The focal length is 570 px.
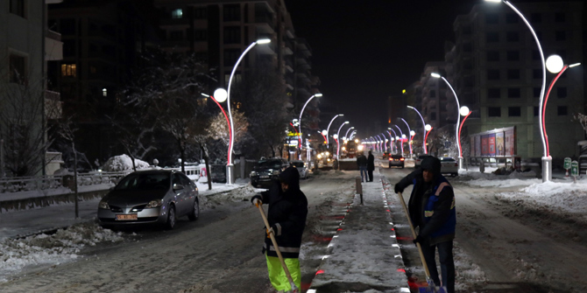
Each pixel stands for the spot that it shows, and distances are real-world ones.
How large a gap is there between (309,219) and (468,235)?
4.56 metres

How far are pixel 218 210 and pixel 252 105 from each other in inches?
1402

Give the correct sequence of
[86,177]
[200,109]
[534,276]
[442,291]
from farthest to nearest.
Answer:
[200,109]
[86,177]
[534,276]
[442,291]

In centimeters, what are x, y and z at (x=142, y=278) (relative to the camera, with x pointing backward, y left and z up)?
(-800, 213, -187)

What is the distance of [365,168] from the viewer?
3234 centimetres

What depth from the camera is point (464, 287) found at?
7.02 m

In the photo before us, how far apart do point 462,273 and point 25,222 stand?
11.5 meters

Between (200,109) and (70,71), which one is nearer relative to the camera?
(200,109)

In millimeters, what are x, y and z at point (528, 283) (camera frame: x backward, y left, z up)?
(-7270, -3015, -1763)

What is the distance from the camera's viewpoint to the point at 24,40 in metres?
24.4

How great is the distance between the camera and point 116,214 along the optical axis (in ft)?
43.8

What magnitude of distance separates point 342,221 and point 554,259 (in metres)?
5.78

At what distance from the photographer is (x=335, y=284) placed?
686cm

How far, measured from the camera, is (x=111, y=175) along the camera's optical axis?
24.6 metres

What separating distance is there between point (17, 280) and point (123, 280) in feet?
4.88

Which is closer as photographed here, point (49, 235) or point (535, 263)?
point (535, 263)

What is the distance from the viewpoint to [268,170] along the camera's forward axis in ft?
102

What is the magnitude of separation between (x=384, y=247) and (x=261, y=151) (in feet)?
146

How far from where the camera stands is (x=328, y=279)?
23.4 feet

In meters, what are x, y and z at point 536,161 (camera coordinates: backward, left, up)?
(-53.88, -23.09, -1.41)

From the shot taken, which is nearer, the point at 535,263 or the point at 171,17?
the point at 535,263

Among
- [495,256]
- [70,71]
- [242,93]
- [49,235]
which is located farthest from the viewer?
[70,71]

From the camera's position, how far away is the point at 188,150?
5203 cm
